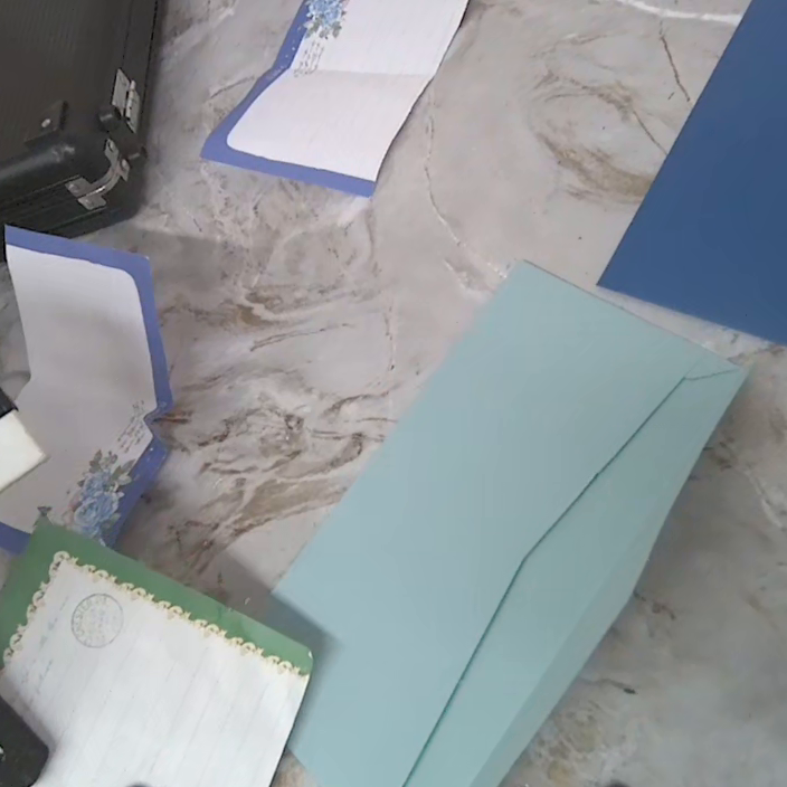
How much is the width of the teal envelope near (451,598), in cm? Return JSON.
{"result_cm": 11.7}
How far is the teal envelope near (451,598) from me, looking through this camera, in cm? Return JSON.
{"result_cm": 29.9}
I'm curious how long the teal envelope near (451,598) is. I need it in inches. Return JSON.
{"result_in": 8.6}
